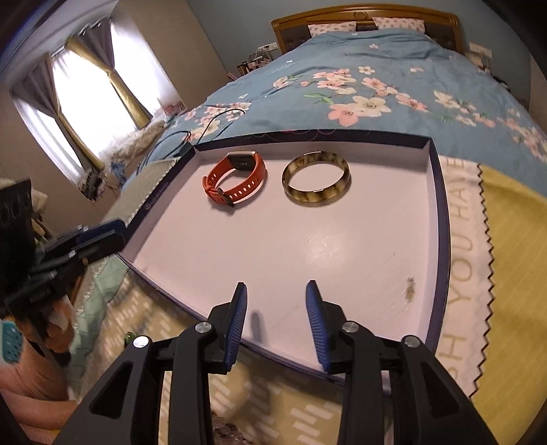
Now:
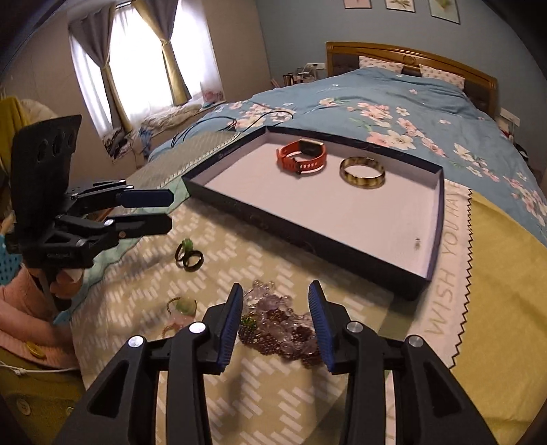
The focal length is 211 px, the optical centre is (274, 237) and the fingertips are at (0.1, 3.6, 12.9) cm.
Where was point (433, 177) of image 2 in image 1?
[420, 155]
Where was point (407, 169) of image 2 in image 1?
[379, 151]
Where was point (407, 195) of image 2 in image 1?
[387, 198]
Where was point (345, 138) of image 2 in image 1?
[285, 132]
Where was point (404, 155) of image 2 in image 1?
[372, 134]
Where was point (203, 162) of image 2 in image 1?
[132, 220]
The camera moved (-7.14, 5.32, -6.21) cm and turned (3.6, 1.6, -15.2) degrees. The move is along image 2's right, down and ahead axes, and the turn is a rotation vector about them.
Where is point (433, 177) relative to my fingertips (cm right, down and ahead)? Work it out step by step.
Match in image 1: (420, 155)
Lens distortion: too large to triangulate
Depth: about 21.2 cm
Right of the camera: about 21.0 cm
Down from the camera: about -7.8 cm
Offset = (right, down, depth) - fingertips = (21.0, -7.8, 21.2) - (0.1, 3.6, 12.9) = (20.9, -11.4, 8.3) cm
Would closing now pinch that exact spot? no
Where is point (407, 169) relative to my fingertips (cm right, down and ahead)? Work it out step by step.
Match in image 1: (379, 151)
Lens distortion: too large to triangulate
Depth: about 23.3 cm
Right of the camera: about 17.9 cm
Down from the camera: about -9.2 cm
Offset = (right, down, depth) - fingertips = (17.9, -9.2, 23.3) - (0.1, 3.6, 12.9) = (17.8, -12.8, 10.4) cm
Would closing now pinch that exact spot? no
